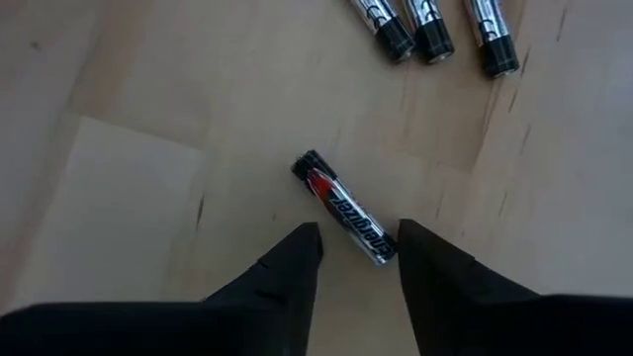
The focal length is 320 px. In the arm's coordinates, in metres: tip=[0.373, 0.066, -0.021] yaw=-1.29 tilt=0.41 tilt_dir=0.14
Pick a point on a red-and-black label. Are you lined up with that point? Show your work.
Red-and-black label: at (344, 210)
Where the gripper would land: (350, 233)
Offset right in the picture ~ -0.005 m
Offset up in the picture ~ 0.009 m
Picture right, in the arm's axes = (cos(yaw), sin(yaw)) = (cos(-1.29), sin(-1.29)) = (0.277, -0.961)
Picture up, in the arm's axes = (-sin(yaw), cos(yaw)) = (0.961, 0.277)
Move = offset right * picture right + offset up * picture up = -0.005 * (0.277, -0.961) + 0.009 * (0.961, 0.277) = (0.007, 0.007) m
New position = tip + move = (0.373, 0.066) + (0.007, 0.007) = (0.380, 0.073) m
Length of the move = sqrt(0.007**2 + 0.007**2) = 0.010 m
Lined up (within 0.02 m)? 0.010 < 0.02, so yes
